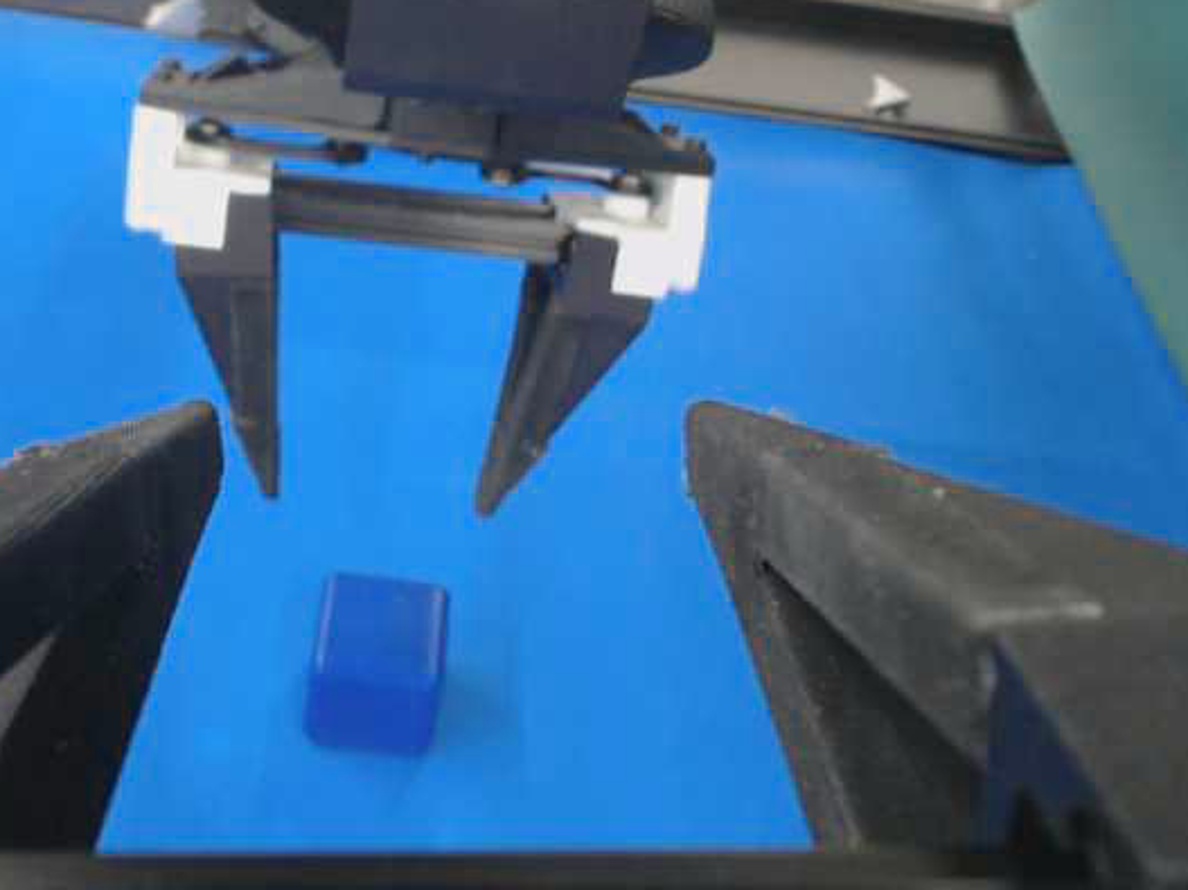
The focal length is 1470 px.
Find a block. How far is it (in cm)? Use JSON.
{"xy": [375, 661], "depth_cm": 43.4}
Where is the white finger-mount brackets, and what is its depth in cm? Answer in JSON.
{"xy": [192, 181], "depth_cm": 31.2}
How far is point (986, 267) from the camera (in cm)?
71.5
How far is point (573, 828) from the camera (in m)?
0.453
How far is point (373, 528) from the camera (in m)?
0.533
